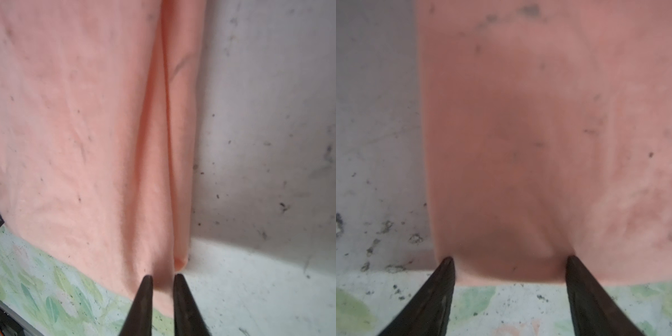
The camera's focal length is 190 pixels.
Measured left/right from the fingertips, the peach-pink T-shirt at pixel [570, 131] sits 2.6 centimeters right.
The gripper's remaining advance to be level with the peach-pink T-shirt at pixel [570, 131] is 1.8 centimeters.
